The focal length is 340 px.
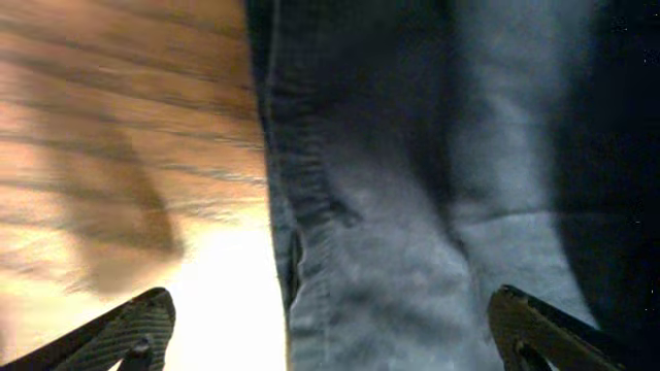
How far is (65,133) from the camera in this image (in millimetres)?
90

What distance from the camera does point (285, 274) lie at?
12.1 centimetres

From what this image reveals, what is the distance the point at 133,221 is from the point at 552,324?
114mm

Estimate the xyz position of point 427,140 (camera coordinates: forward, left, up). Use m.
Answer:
(0.123, -0.034, 0.017)

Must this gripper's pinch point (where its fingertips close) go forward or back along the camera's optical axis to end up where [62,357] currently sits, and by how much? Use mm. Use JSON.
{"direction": "back", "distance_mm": 38}

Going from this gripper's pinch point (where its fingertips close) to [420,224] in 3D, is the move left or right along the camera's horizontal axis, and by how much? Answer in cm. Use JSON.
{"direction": "right", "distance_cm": 3.5}

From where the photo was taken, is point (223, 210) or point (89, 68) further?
point (223, 210)

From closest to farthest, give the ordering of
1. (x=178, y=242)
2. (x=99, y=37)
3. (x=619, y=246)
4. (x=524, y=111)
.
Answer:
(x=99, y=37), (x=178, y=242), (x=524, y=111), (x=619, y=246)

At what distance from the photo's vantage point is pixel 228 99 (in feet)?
0.33

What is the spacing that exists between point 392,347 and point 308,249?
64mm

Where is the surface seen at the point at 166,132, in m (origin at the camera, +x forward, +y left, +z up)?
(0.097, 0.049, 0.016)

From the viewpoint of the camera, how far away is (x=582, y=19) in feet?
0.40

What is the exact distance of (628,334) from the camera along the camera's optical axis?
0.554ft

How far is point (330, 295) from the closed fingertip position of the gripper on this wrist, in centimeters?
3.5

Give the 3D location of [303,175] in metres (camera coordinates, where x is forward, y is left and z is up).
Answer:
(0.113, 0.010, 0.003)

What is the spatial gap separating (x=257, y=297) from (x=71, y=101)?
0.08 m

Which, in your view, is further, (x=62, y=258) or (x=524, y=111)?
(x=524, y=111)

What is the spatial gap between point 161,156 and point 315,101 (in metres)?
0.05

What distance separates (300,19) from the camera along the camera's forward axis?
0.10 m

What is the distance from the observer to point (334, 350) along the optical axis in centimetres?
13.8

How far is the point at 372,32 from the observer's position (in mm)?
105

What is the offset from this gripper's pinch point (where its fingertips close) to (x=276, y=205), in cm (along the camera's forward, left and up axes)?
(1.8, 1.8, 2.7)

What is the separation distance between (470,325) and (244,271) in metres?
0.11

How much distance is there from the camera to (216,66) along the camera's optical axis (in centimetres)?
9.6

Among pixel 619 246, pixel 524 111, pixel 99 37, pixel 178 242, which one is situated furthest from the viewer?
pixel 619 246

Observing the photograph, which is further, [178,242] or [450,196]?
[450,196]

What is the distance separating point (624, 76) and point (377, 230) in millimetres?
116
